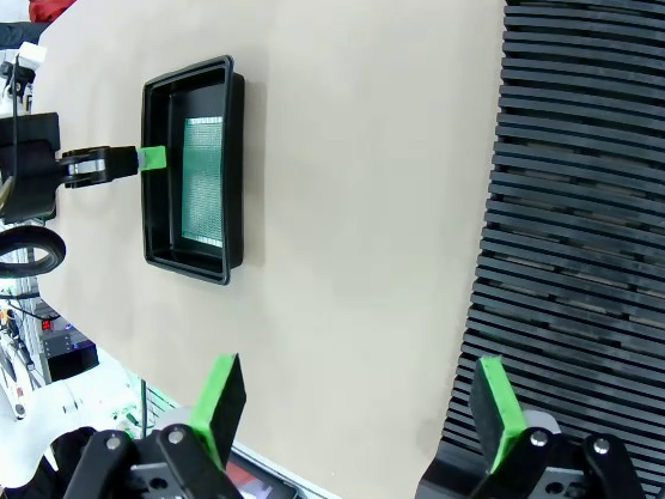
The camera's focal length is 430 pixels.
The range from the camera to the surface at column 597, row 56 is 17.4 cm.
The camera is separated from the ribbed rack at column 614, row 177 by 18.0 cm.
From the camera's viewpoint, the farther of the surface at column 166, row 190 and the surface at column 458, row 241 is the surface at column 166, row 190.
The depth of the surface at column 489, row 37 is 22.7 cm.
Comparing how far the surface at column 17, row 4 and the surface at column 165, row 7 are from the camera, the nearer is the surface at column 165, row 7.
Measured point to point, the ribbed rack at column 614, row 177 and the surface at column 489, row 37 are 11.4 cm apart.
